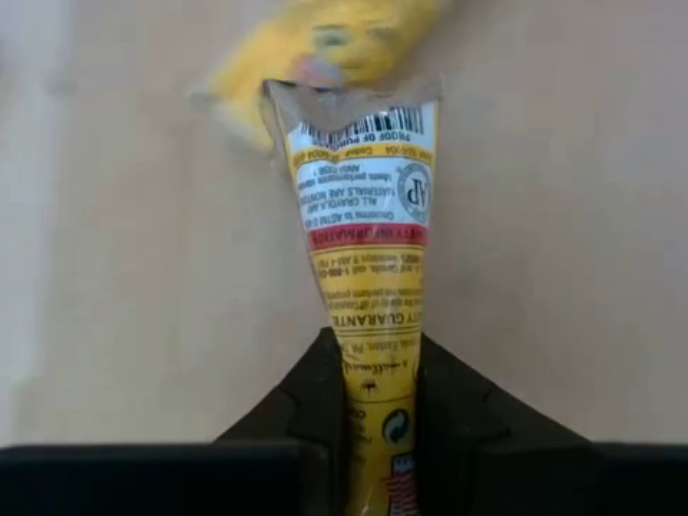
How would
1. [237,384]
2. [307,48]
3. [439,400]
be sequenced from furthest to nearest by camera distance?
[237,384] → [307,48] → [439,400]

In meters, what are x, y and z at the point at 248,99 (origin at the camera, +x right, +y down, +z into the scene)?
(-0.023, -0.038, 0.111)

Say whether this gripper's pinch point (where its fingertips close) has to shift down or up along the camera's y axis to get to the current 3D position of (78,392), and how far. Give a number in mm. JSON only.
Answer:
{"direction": "down", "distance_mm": 21}

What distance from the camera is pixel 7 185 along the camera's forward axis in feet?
0.483

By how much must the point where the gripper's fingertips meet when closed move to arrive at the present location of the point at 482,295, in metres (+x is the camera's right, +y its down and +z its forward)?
(0.032, -0.010, 0.016)

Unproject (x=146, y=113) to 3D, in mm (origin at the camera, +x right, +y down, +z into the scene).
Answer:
(-62, -45, 142)

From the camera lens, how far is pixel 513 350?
0.405 ft

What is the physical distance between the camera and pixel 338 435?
66 mm

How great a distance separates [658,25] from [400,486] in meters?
0.130

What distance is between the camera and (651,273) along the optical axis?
0.394 feet

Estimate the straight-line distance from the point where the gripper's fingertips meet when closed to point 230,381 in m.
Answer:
0.048

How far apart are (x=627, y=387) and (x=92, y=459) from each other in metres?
0.125

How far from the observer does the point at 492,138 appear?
0.127 m

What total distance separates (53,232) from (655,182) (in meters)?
0.174

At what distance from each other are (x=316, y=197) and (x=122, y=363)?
9.5 cm

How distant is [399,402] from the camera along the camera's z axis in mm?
77

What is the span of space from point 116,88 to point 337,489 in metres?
0.136

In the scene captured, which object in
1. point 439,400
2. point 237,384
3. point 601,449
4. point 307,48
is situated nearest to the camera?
point 601,449

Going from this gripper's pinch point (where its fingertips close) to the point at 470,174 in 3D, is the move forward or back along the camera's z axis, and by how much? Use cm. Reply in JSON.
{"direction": "forward", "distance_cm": 1.8}

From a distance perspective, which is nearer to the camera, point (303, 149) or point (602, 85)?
point (303, 149)

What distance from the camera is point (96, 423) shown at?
0.452ft

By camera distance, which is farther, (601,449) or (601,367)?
(601,367)

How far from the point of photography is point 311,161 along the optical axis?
82 millimetres

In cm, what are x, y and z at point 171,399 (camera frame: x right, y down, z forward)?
(-5.2, 4.2, 13.5)

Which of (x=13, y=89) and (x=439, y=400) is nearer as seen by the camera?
(x=439, y=400)

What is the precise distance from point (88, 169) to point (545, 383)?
5.84 inches

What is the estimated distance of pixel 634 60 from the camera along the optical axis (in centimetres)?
12.4
